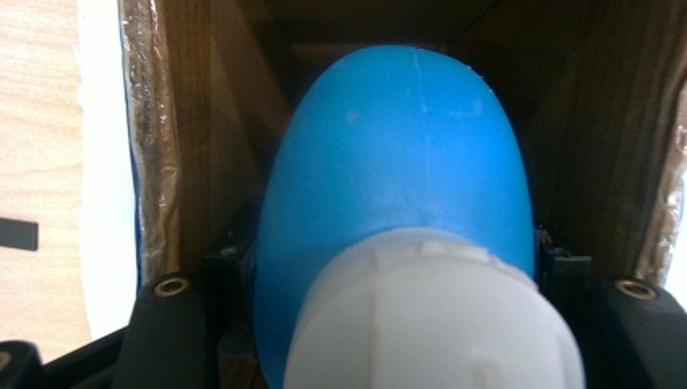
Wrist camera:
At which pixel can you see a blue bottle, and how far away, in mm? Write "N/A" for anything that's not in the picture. (x=397, y=162), 72 millimeters
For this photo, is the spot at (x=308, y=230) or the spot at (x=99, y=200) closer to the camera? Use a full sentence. Looking at the spot at (x=308, y=230) and the spot at (x=99, y=200), the camera sits closer to the spot at (x=308, y=230).
